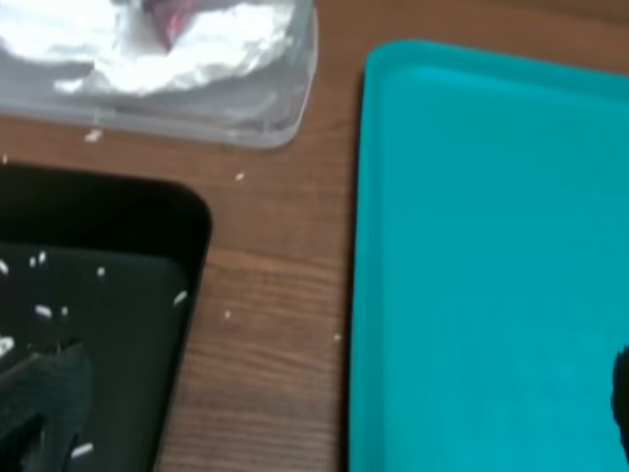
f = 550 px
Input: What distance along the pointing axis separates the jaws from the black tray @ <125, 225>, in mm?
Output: 133 mm
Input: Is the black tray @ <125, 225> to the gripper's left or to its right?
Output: Left
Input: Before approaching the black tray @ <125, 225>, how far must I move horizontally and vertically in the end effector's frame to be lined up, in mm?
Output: Left: 100 mm, down: 55 mm
